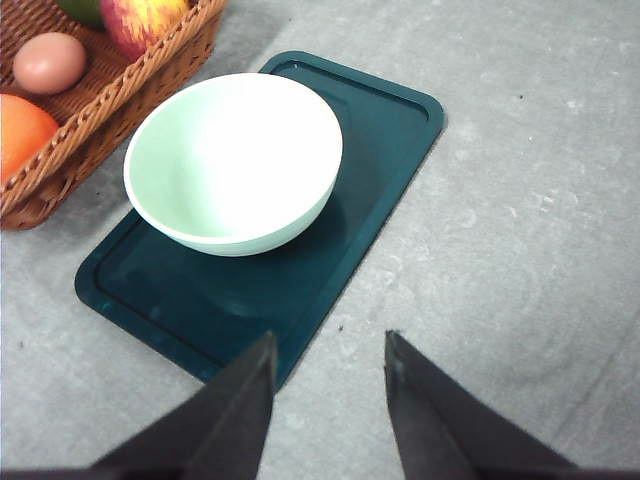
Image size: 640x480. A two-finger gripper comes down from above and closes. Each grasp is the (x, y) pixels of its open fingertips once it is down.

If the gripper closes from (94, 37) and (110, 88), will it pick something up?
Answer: No

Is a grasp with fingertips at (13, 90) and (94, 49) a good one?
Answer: Yes

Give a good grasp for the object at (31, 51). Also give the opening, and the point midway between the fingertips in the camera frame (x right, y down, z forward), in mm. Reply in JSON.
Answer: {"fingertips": [[12, 86], [103, 64]], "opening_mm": 80, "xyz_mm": [-233, -141, 391]}

